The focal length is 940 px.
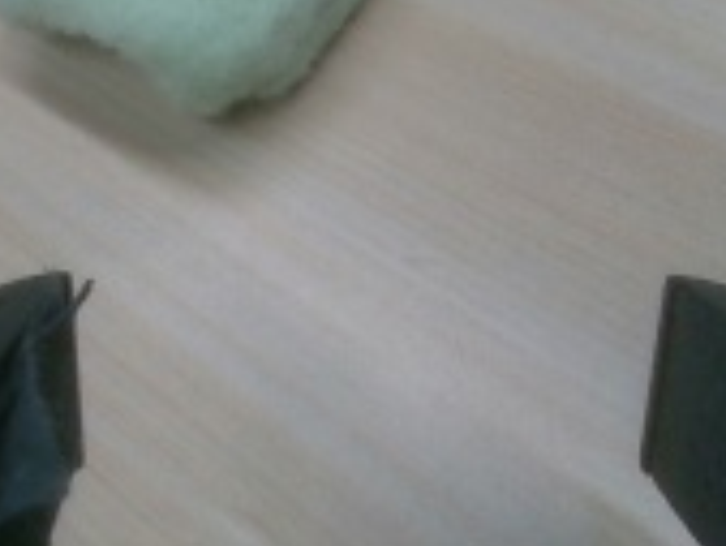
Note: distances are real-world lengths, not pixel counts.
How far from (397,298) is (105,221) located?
0.056 meters

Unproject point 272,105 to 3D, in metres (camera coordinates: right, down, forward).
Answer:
(-0.017, -0.032, 0.175)

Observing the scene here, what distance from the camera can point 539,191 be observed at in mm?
159

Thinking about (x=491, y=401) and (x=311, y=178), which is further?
(x=311, y=178)

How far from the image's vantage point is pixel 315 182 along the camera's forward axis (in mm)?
165

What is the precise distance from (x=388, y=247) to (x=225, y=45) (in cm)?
4.6

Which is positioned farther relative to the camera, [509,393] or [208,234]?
[208,234]

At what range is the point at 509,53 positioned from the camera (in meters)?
0.175

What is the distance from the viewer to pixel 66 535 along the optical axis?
13.7cm

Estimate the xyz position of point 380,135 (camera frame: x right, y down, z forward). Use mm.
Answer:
(3, -25, 169)

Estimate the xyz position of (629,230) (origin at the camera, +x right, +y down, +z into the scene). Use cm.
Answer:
(4.2, -0.7, 15.3)

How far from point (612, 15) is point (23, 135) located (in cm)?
11.4

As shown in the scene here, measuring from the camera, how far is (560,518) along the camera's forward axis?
13.2cm

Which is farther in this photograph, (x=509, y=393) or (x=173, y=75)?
(x=173, y=75)

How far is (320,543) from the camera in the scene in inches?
5.24

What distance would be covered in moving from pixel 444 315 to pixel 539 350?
0.61 inches

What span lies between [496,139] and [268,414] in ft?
0.205

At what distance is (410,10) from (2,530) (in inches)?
5.35

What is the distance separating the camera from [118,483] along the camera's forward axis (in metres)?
0.141

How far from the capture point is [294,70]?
0.172 metres

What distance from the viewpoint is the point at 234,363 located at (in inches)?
5.86
